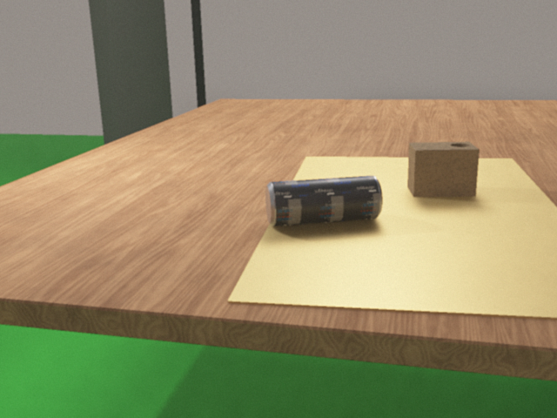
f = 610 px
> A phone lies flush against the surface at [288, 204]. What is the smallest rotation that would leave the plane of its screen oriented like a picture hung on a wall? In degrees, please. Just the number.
14
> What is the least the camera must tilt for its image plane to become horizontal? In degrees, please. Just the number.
73
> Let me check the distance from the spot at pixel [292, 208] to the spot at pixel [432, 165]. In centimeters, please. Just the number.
22.9
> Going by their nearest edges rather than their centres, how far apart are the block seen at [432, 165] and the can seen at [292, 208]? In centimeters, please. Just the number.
9.2
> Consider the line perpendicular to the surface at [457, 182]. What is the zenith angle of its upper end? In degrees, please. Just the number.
90
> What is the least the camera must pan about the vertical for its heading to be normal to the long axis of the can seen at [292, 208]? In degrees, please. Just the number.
9
